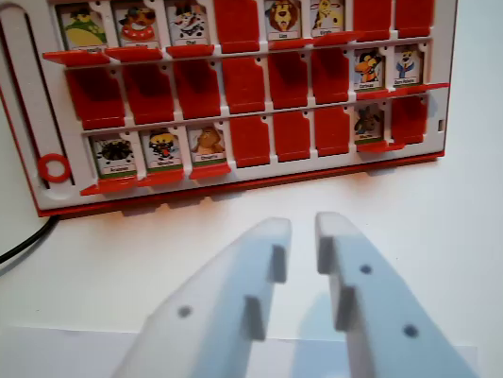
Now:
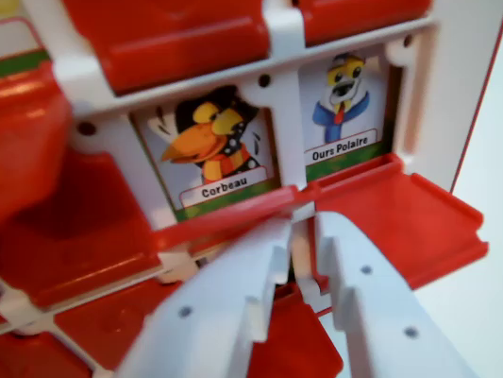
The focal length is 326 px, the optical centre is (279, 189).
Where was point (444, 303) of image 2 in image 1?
[454, 178]
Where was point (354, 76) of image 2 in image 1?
[409, 55]
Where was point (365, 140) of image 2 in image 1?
[413, 80]
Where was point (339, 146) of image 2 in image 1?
[404, 80]
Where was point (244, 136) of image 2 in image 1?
[375, 68]
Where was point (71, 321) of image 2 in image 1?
[318, 113]
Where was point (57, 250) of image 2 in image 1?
[327, 83]
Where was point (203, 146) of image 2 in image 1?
[364, 68]
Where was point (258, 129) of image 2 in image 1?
[379, 66]
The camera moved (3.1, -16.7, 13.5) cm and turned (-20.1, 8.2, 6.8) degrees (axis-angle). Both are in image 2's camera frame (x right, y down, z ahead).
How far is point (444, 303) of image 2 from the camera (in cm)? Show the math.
Match in image 1: (454, 178)
Lens distortion: small
Corrected for the turn = (454, 178) rotated by (20.1, -8.2, -6.8) degrees = (400, 43)
Parallax in y = 43 − 303 = -260 px
Pixels from centre = 43 − 189 = -146 px
Depth = (focal length × move down − pixels from centre × move ahead) / parallax = (326 × (-16.7) − (-146) × 13.5) / (-260) = (-5444.2 − (-1971)) / (-260) = -3473.2 / (-260) = 13.4 cm
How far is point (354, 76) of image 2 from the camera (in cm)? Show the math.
Match in image 1: (409, 55)
Lens distortion: small
Corrected for the turn = (409, 55) rotated by (20.1, -8.2, -6.8) degrees = (355, -113)
Parallax in y = -113 − 76 = -189 px
Pixels from centre = -113 − 189 = -302 px
Depth = (focal length × move down − pixels from centre × move ahead) / parallax = (326 × (-16.7) − (-302) × 13.5) / (-189) = (-5444.2 − (-4077)) / (-189) = -1367.2 / (-189) = 7.2 cm
